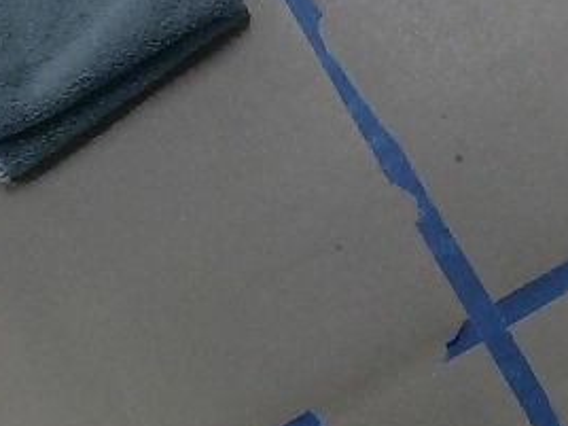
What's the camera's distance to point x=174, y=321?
About 38.0 cm
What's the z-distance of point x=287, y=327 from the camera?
About 36.7 cm
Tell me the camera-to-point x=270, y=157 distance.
About 38.0 cm
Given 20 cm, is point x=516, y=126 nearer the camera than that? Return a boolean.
False
